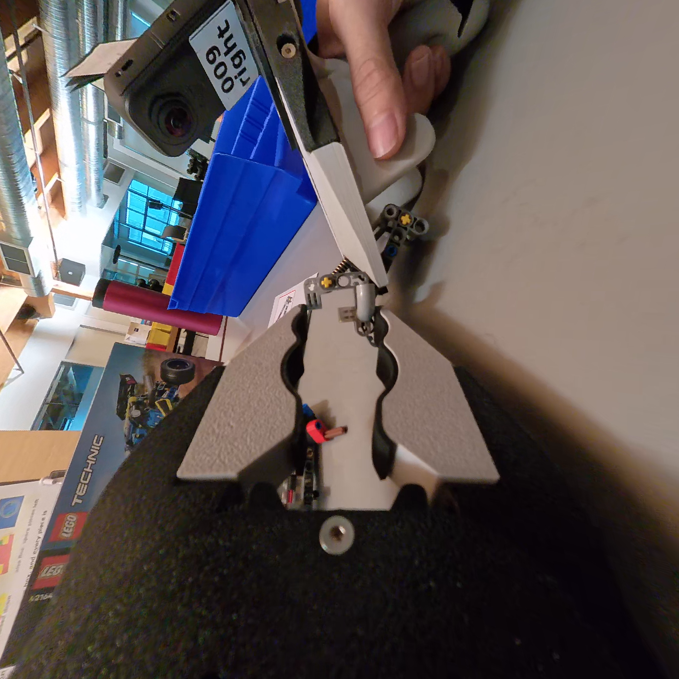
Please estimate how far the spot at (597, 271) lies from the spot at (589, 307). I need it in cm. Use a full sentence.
In the real scene, the spot at (597, 271) and the spot at (589, 307) are separated by 1.2 cm, point to point.
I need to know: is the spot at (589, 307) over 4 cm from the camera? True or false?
true
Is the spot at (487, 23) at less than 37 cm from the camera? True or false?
true
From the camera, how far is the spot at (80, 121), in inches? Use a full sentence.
The camera is separated from the spot at (80, 121) by 177.3 in.
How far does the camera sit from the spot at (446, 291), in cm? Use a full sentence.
The spot at (446, 291) is at a depth of 13.3 cm.
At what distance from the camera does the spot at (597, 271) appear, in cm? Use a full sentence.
In this image, the depth of the spot at (597, 271) is roughly 8.6 cm.
